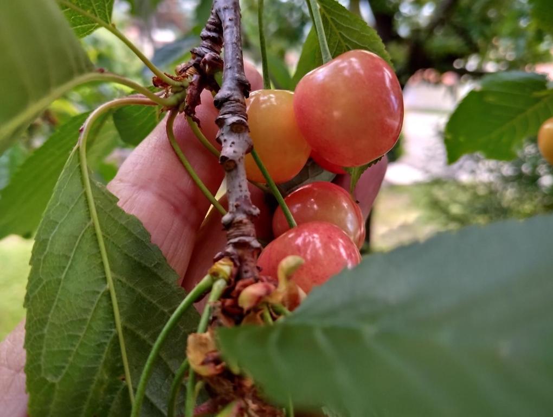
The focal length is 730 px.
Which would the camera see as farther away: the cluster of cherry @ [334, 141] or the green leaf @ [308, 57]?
the green leaf
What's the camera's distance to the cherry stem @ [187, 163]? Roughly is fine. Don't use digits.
sixteen centimetres
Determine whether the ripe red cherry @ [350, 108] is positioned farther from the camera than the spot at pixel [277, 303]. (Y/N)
Y
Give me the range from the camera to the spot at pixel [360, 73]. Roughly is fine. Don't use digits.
fourteen centimetres
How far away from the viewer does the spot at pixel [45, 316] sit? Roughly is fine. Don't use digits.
fourteen centimetres
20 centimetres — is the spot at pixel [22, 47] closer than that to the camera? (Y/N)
Y
